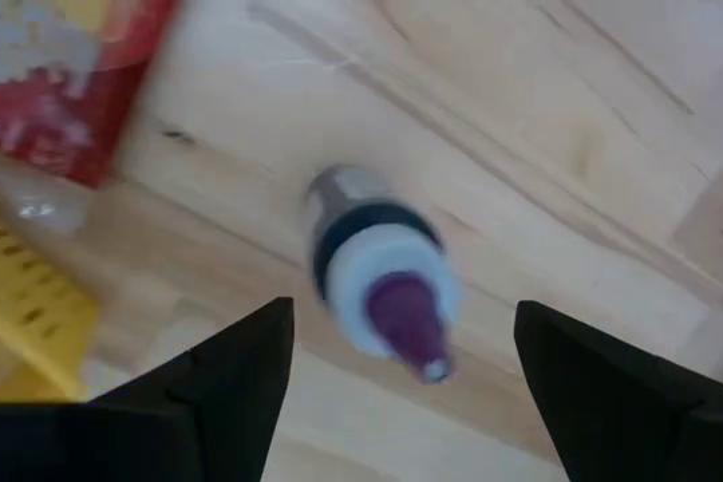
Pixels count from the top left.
Query: How far laterally do the gripper fingers have to travel to be aligned with the purple bottle near <379, 273>?
Result: Left 8 mm.
Query: Should the gripper go up or down in the onboard camera view so it's aimed squarely at the purple bottle near <379, 273>?
(1) down (2) up
Result: (2) up
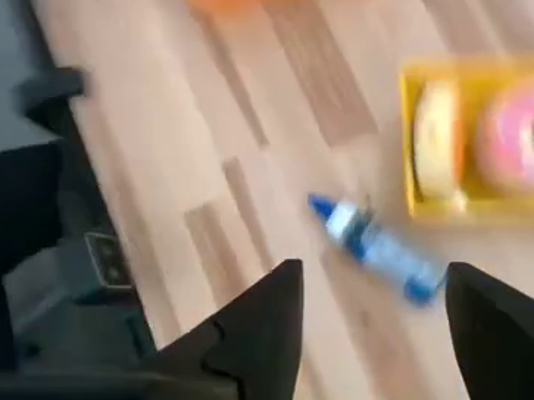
Query: How far laterally do the gripper fingers have to travel to be aligned with the basket near <517, 138>?
(1) left 119 mm (2) right 119 mm
Result: (2) right 119 mm
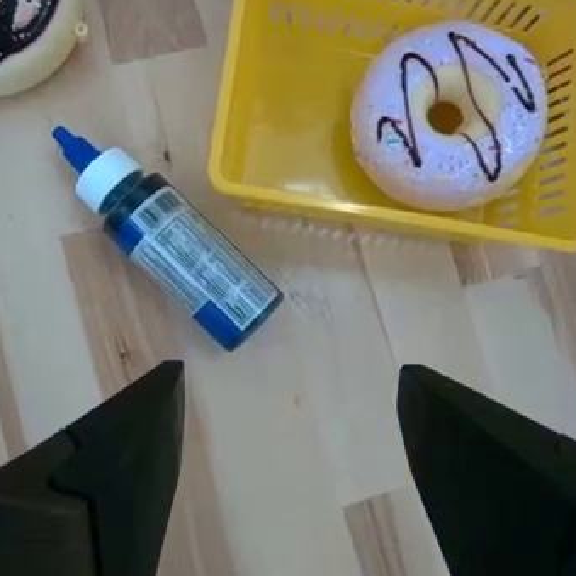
Query: How far laterally do the gripper fingers have to travel to be aligned with the blue bottle near <169, 238>?
(1) left 40 mm (2) right 40 mm
Result: (1) left 40 mm
